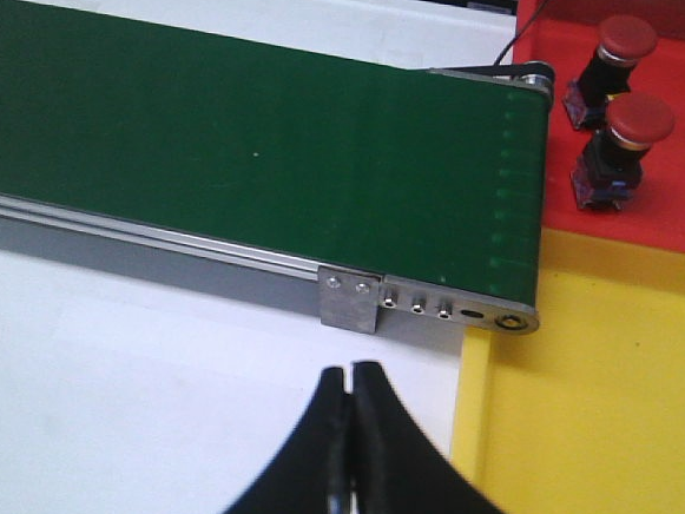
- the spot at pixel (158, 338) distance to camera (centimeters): 35.0
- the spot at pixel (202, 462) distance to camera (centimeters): 31.5
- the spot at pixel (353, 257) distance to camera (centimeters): 29.9
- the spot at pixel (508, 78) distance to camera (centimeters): 37.5
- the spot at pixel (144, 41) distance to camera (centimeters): 37.6
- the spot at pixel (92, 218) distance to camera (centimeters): 31.1
